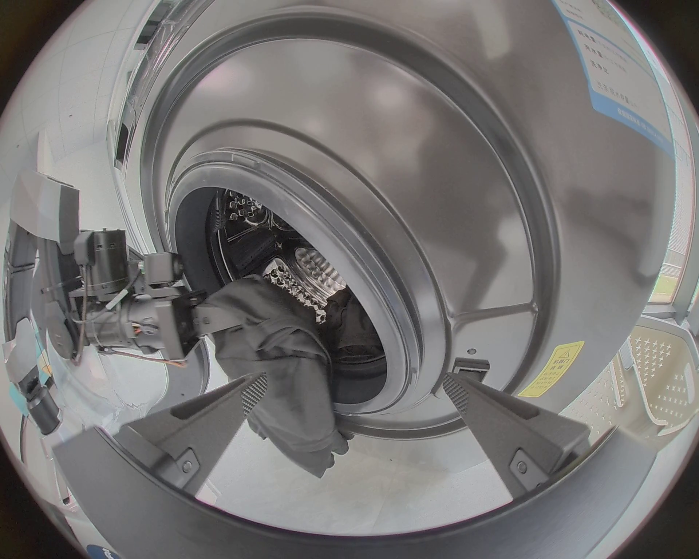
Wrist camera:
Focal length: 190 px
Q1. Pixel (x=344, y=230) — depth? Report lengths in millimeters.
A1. 83

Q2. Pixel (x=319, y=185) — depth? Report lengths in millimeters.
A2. 76

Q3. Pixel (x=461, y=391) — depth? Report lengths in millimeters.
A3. 76

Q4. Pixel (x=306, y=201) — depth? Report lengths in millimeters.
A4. 82

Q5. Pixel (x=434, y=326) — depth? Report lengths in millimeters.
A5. 93

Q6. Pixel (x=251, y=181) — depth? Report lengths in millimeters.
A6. 85

